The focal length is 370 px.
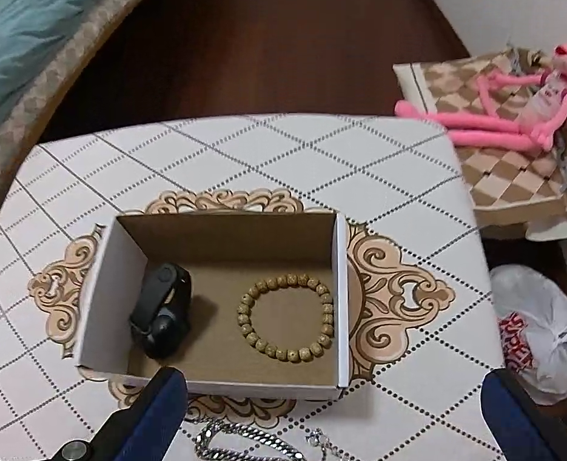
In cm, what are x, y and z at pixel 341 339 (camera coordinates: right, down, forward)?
(3.3, 6.4, 21.2)

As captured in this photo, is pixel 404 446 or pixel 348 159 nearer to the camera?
pixel 404 446

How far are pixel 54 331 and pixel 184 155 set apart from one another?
231 mm

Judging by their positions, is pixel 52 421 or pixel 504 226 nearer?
pixel 52 421

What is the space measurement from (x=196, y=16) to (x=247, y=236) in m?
1.698

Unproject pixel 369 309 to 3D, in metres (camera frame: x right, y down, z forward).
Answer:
(0.069, 0.064, 0.294)

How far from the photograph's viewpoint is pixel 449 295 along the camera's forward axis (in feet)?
0.959

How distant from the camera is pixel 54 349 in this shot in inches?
11.66

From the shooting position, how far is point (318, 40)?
1.346 meters

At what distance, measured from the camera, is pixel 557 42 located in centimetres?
61.9

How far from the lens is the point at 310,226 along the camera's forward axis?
275 mm

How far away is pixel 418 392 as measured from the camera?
0.253 metres

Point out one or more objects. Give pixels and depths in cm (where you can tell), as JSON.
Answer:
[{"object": "open cardboard box", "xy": [344, 292], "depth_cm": 22.7}, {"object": "thick silver chain", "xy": [251, 449]}, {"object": "white plastic bag", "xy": [543, 334], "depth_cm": 50.6}, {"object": "table", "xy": [227, 158], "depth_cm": 39.6}, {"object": "wooden bead bracelet", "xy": [286, 317]}, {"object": "pink plush toy", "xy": [518, 110]}]

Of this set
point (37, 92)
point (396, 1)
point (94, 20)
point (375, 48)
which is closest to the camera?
point (37, 92)

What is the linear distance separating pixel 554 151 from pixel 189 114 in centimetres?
103.6

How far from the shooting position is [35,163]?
439mm

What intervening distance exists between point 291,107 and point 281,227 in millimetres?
931

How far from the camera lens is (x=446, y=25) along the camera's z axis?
1.299m
